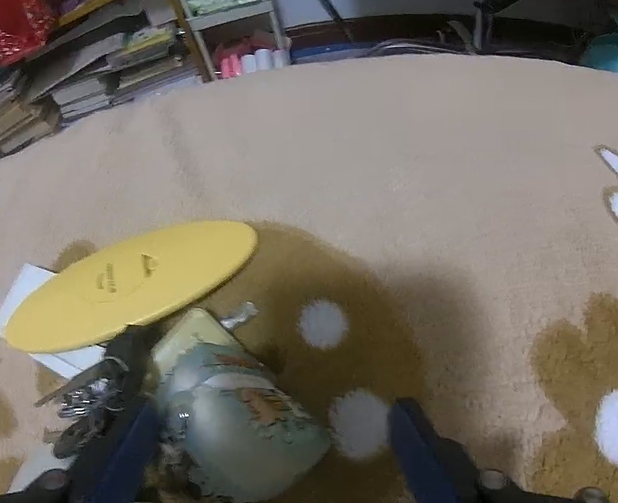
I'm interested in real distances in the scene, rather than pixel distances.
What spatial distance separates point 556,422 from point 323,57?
1164 millimetres

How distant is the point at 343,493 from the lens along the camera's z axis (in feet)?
0.395

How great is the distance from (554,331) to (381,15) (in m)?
1.206

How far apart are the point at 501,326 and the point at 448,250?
0.043 meters

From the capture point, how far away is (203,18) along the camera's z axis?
28.59 inches

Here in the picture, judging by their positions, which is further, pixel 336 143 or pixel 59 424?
pixel 336 143

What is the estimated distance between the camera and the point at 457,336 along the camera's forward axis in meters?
0.147

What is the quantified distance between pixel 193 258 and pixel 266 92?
161 mm

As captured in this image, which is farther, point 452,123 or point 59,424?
point 452,123

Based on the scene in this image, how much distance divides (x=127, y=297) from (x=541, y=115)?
287 mm

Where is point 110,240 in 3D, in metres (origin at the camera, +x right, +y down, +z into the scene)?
(-0.117, -0.009, 0.207)

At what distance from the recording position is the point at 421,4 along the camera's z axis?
1013 millimetres

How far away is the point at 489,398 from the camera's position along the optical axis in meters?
0.131

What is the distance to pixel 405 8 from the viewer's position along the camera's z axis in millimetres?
1025

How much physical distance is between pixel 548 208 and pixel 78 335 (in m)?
0.248

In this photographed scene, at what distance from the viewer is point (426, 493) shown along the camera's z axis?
0.074 m

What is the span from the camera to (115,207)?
22.3 cm

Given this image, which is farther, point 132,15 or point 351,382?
point 132,15

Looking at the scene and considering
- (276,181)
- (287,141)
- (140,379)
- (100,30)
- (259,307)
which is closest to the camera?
(140,379)

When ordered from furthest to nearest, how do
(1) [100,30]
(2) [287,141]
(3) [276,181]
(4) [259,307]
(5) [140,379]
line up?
(1) [100,30]
(2) [287,141]
(3) [276,181]
(4) [259,307]
(5) [140,379]

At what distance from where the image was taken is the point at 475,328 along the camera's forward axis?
148 mm

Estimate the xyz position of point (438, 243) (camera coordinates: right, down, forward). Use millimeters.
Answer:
(61, -5, 174)

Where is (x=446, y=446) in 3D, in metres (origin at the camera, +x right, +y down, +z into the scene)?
(0.034, 0.045, 0.079)
